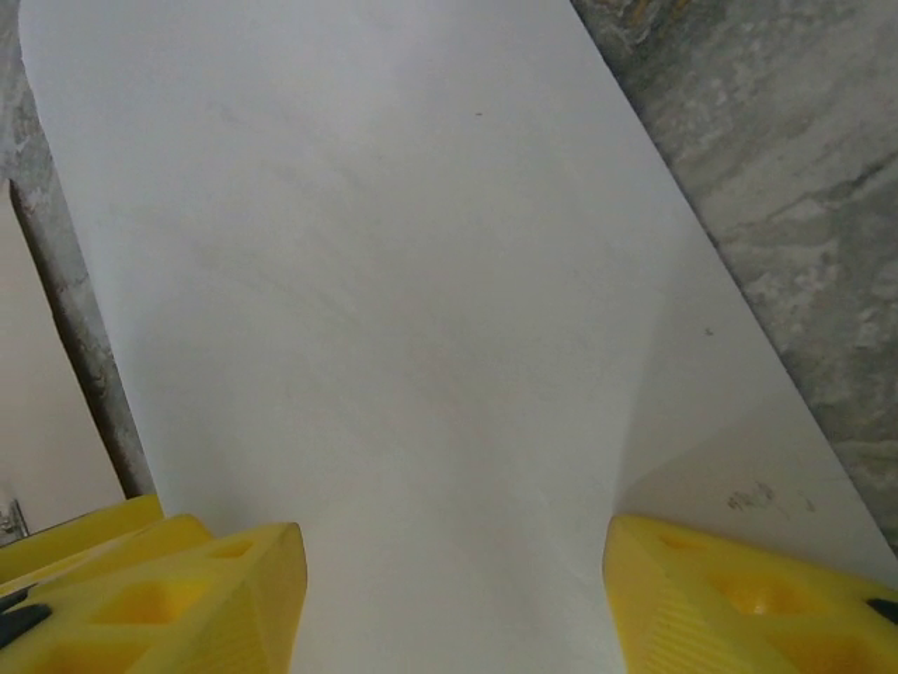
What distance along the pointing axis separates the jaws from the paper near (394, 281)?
4.2 cm.
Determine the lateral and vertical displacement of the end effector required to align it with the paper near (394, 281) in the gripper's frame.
1.3 cm to the left, 3.3 cm up.
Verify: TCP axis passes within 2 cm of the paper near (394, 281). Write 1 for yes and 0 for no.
0
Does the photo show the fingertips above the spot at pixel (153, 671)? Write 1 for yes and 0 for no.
1.
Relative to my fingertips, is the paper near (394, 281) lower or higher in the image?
Higher.
